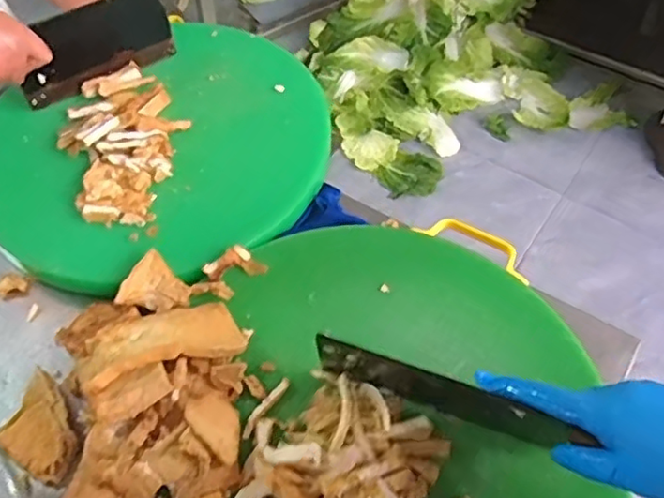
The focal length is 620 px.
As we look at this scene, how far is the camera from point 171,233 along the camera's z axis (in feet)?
2.066

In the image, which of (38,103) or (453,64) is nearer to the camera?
(38,103)

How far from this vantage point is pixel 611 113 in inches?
77.30

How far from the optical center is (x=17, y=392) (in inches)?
22.90

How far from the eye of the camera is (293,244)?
24.77 inches

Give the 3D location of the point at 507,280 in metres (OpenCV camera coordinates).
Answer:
(0.166, 0.030, 0.596)

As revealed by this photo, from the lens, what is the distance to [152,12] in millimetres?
747

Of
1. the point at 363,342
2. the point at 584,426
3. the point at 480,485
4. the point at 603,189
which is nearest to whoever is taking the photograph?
the point at 584,426

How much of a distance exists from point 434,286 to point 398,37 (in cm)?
152.0

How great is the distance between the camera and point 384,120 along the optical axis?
1.904 m

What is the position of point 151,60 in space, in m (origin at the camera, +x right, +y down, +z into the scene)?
(-0.229, -0.239, 0.776)

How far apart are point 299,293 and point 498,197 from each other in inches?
51.95

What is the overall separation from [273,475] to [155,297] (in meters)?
0.206

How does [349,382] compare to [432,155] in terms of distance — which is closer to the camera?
[349,382]

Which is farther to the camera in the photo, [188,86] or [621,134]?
[621,134]

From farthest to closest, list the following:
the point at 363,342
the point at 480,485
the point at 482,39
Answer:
the point at 482,39 → the point at 363,342 → the point at 480,485

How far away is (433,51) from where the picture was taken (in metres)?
1.935

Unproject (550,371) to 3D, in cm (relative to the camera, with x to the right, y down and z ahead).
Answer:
(19.0, 10.7, 55.3)

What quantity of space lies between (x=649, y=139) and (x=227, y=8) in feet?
4.514

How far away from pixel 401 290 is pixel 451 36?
157.8 cm

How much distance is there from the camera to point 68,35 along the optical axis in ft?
2.273

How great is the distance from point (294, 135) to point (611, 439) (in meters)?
0.461

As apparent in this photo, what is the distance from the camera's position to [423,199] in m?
1.766
